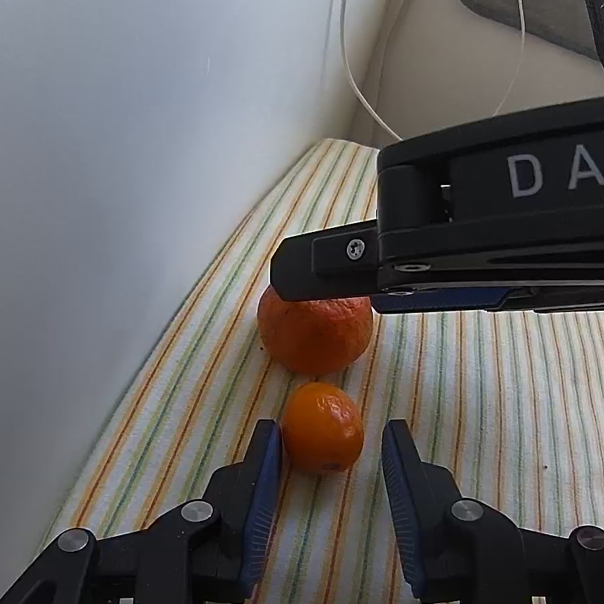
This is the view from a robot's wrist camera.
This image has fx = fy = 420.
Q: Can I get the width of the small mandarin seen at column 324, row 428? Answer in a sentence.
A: My estimate is 0.9 inches.
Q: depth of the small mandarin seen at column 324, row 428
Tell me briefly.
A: Looks like 4.5 inches.
